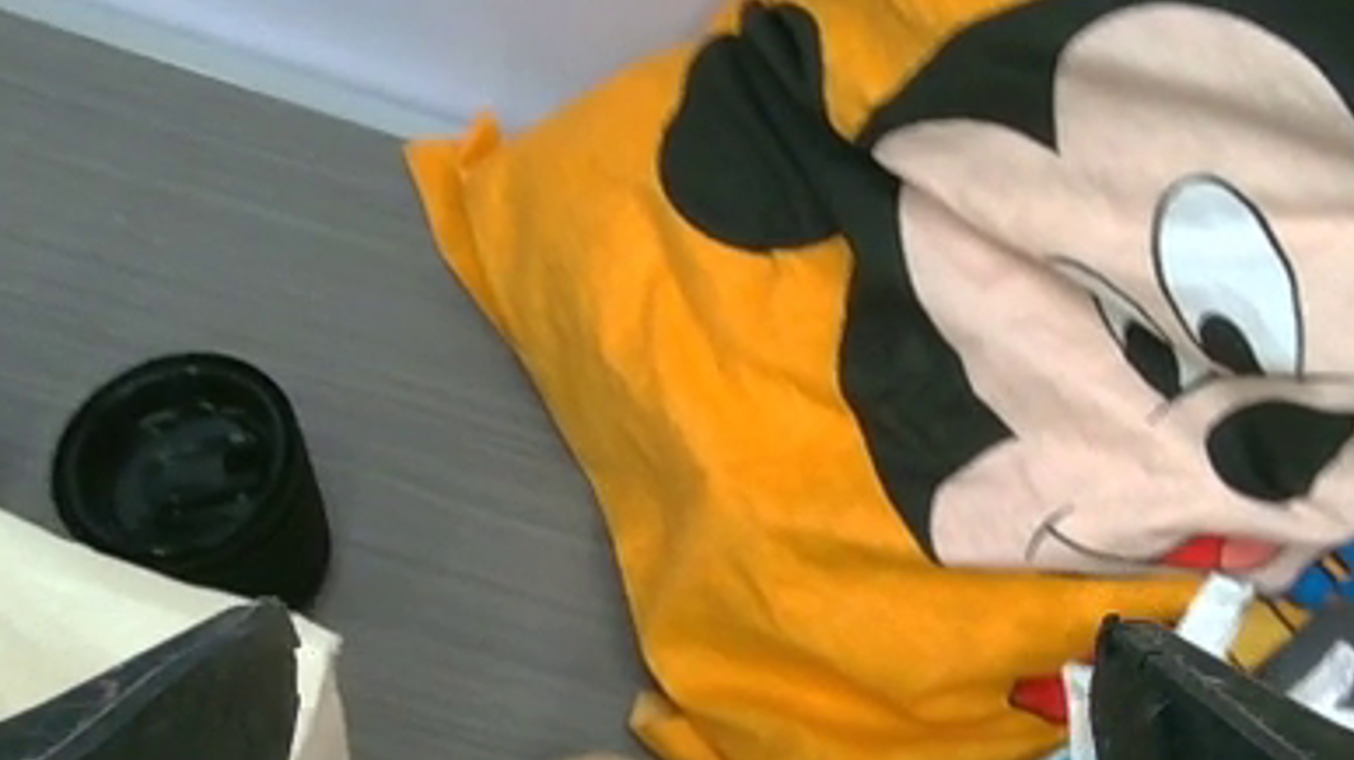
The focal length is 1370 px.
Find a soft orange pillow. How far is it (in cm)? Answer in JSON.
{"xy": [1285, 61], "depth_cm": 40.4}
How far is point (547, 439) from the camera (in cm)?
64.3
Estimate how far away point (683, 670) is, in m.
0.56
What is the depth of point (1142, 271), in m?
0.45
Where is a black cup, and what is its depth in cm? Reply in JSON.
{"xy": [183, 467], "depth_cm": 51.5}
